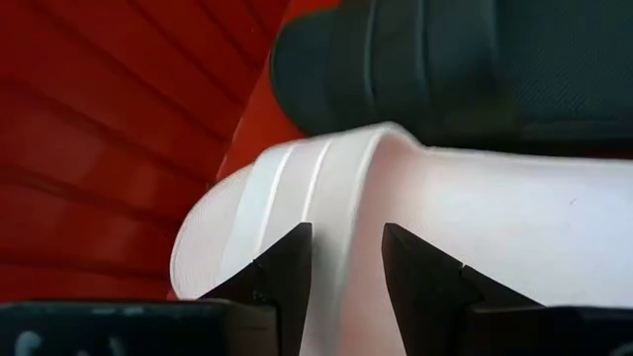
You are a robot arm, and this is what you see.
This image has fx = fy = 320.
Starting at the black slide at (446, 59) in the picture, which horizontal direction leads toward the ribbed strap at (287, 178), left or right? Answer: Left
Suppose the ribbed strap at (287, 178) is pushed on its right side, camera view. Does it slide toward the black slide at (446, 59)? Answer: No
